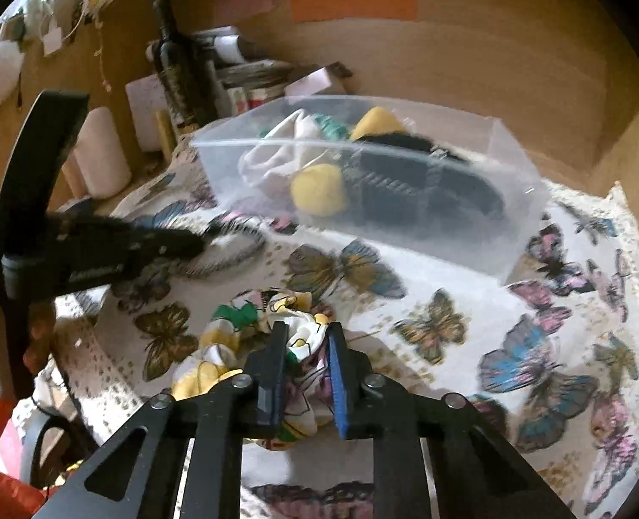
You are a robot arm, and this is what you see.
Query: depth from camera for the spot at <341, 76>
In inches, please. Round it.
Result: 14
Query: depth from camera for the spot at <100, 384>
In inches, please. Round it.
Result: 4
Query: depth from camera for the spot at <141, 371>
In inches, please. Round it.
Result: 5
Query: depth from camera for the spot at <378, 262>
In inches, please. Round it.
Result: 7
Query: depth from camera for the spot at <153, 75>
In inches, please. Round it.
Result: 12
Query: depth from camera for the spot at <282, 119>
In inches, please. Round it.
Result: 12
Query: What's the z-distance of the spot at <307, 323> from the camera in inches? Round it.
Result: 4
